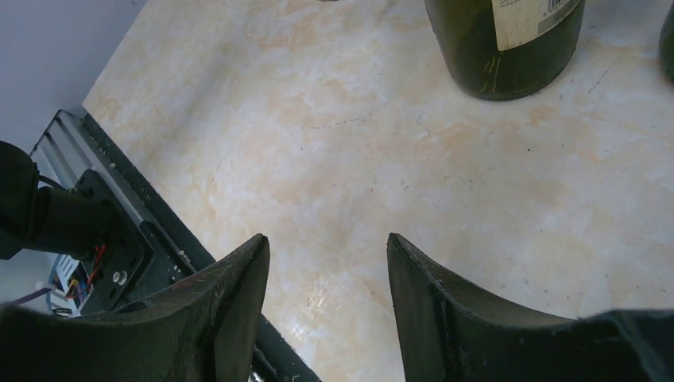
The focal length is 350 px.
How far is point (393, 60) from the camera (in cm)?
26.5
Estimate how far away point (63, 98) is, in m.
0.553
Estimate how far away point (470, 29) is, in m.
0.163
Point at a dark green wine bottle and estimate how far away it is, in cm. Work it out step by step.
Location: (504, 73)
Edges: (441, 50), (575, 50)
Size in pixels = 575 - 441 = 134 px
Real size: about 7.3 cm
Distance = focal length * real size / size in pixels = 350 * 7.3 / 134 = 19.1 cm
